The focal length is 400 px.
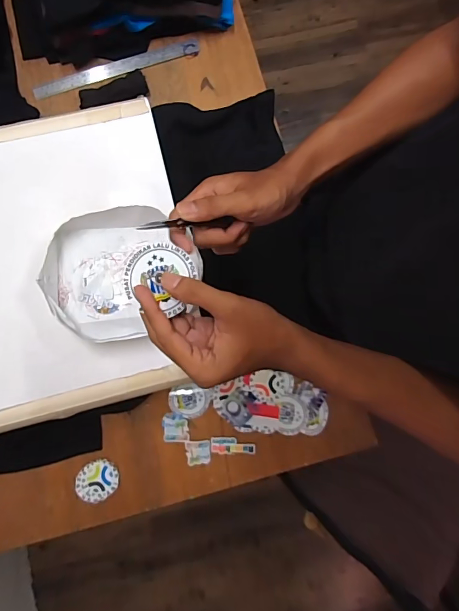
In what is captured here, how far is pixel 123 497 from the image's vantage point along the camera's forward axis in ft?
2.309

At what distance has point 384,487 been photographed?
100.5 centimetres

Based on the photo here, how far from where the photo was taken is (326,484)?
39.14 inches

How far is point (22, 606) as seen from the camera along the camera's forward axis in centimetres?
158.2

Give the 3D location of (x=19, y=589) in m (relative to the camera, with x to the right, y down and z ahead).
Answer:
(-0.769, 0.951, 1.597)

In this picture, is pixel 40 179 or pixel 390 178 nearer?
pixel 390 178

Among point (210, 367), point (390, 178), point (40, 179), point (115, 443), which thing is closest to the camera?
point (210, 367)

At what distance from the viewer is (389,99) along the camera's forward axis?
38.6 centimetres

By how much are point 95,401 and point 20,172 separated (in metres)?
0.324

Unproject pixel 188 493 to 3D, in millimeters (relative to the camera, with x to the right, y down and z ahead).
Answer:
(-76, 272, 710)

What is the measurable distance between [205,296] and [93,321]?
237 mm

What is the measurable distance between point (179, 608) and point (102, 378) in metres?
1.332

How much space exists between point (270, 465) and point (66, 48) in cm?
79.9

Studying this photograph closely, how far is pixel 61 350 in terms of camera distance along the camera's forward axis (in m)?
0.518

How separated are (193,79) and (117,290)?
17.73 inches

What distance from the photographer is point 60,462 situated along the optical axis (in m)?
0.697

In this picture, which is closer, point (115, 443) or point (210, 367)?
point (210, 367)

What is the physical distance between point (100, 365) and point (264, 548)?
130.6 cm

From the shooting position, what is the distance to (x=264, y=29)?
1.452 metres

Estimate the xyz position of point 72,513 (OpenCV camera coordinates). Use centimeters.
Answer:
(-26.0, 30.7, 69.9)

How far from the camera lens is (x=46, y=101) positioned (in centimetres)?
65.3

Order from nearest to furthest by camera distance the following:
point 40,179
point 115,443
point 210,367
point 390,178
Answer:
point 210,367
point 390,178
point 40,179
point 115,443
